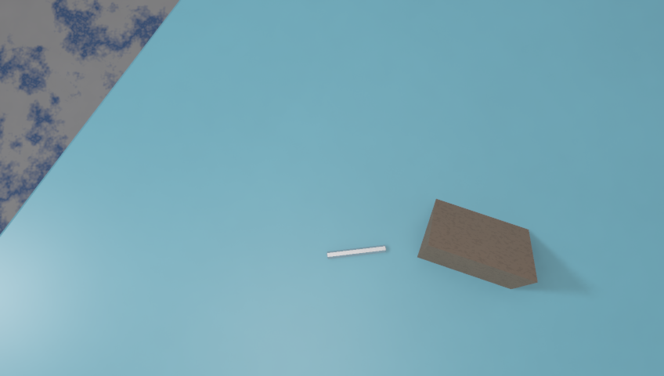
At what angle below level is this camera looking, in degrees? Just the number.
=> 78
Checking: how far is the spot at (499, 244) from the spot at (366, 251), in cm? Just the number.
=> 7.8
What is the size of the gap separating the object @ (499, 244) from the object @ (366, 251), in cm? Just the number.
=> 1.9
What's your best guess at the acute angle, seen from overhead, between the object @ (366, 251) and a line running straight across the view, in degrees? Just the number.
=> 7
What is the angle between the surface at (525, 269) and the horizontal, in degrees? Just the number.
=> 58
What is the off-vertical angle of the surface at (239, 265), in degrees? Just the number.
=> 90
